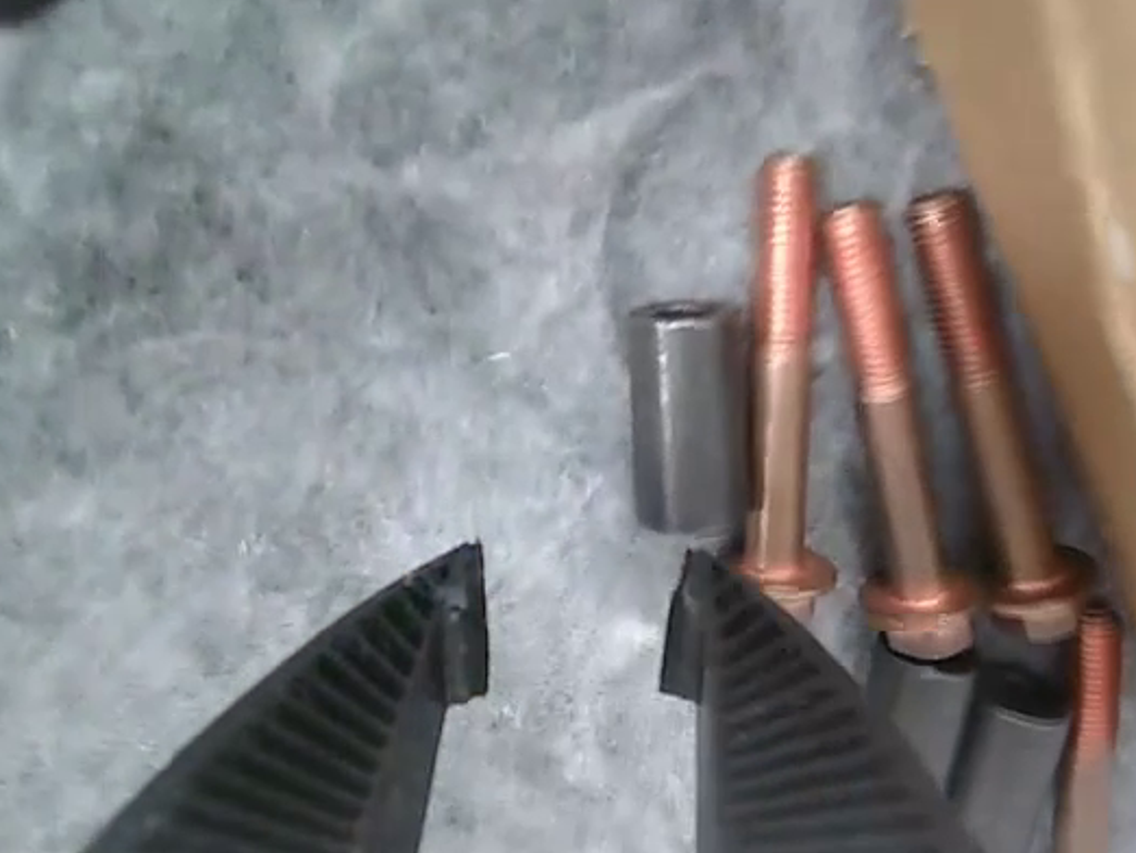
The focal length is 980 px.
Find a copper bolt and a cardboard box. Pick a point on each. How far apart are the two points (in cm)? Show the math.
Copper bolt: pixel (925, 606), depth ≈ 16.1 cm
Cardboard box: pixel (1084, 25), depth ≈ 11.2 cm
Difference in the image plane ≈ 7.5 cm
Depth difference = 16.1 − 11.2 = 4.9 cm
Distance = √(difference in the image plane² + depth difference²) = √(7.5² + 4.9²) = 9.0 cm
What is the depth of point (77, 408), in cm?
16.3
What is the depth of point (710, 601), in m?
0.118
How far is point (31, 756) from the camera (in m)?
0.180
